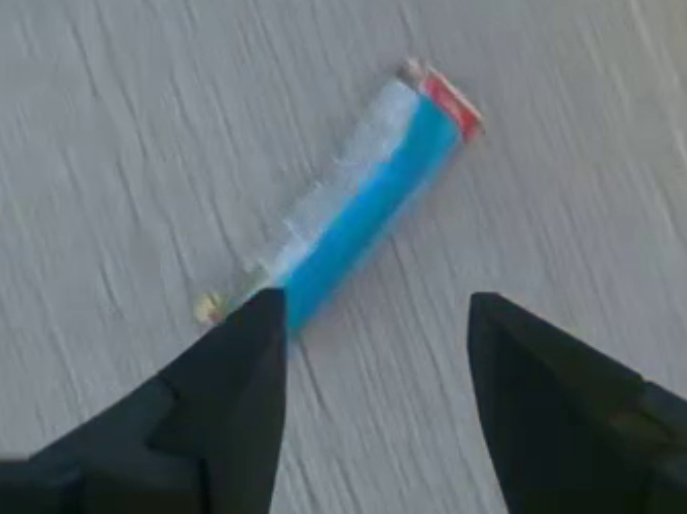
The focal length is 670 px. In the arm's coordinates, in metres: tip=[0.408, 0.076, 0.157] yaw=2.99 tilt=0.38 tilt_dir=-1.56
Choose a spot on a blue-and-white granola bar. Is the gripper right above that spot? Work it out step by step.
Blue-and-white granola bar: pixel (350, 204)
Where the gripper would land: (378, 261)
Offset right in the picture ≈ -0.009 m
Offset up in the picture ≈ 0.022 m
Picture right, in the arm's axes = (cos(yaw), sin(yaw)) = (cos(2.99), sin(2.99)) = (-0.989, 0.151)
Picture up, in the arm's axes = (-sin(yaw), cos(yaw)) = (-0.151, -0.989)
Move = offset right × picture right + offset up × picture up = -0.009 × (-0.989, 0.151) + 0.022 × (-0.151, -0.989) = (0.006, -0.023) m
Goal = tip + move = (0.408, 0.076) + (0.006, -0.023) = (0.414, 0.053) m
Length of the move = √(0.006² + (-0.023)²) = 0.024 m
Lined up (within 0.02 m)? 0.024 ≥ 0.02, so no
